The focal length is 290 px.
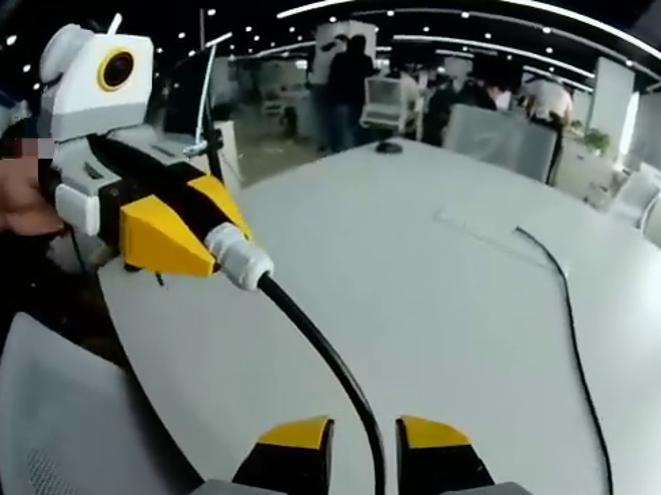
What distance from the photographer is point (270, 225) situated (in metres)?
0.549

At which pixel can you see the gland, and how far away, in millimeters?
(239,259), 102 millimeters

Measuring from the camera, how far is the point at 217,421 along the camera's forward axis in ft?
0.773

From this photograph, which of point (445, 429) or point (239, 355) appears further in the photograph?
point (239, 355)

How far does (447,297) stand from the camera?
0.373 metres

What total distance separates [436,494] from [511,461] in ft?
0.798

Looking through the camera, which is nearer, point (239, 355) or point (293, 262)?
point (239, 355)

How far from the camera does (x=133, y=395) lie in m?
0.262

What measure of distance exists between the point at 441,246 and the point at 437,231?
0.050m

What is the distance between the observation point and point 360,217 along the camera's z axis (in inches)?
22.33

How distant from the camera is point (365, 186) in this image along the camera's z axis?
2.297 ft

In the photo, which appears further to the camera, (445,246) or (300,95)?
(300,95)

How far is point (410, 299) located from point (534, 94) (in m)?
3.159

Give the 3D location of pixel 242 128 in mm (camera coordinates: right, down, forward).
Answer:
(-1479, -2004, 4337)

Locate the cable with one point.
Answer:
[329, 357]

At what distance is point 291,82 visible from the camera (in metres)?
3.789

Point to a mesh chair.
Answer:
(71,459)

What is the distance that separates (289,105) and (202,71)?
3.937 m

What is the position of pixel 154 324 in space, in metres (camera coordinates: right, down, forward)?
(-0.255, 0.101, 0.343)

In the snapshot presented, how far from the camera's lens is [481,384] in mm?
256
